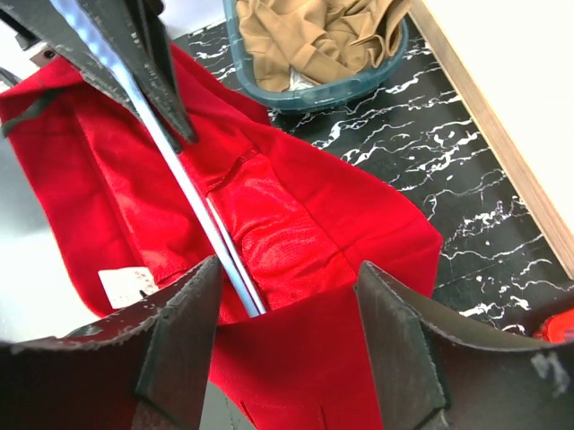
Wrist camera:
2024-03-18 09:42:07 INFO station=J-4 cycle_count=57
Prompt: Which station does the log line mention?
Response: J-4

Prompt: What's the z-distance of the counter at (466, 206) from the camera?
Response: Roughly 47.6 cm.

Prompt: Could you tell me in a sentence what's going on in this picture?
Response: A gripper holds up part of a red garment over a black marble-patterned surface, with a second robotic gripper at the upper left and a bin of tan cloth behind.

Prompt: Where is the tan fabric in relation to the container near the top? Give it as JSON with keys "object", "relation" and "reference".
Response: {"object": "tan fabric", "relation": "in", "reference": "blue-grey bin"}

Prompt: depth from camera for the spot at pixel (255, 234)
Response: Somewhere near 22.2 cm.

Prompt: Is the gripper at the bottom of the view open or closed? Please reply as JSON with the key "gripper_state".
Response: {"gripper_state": "open"}

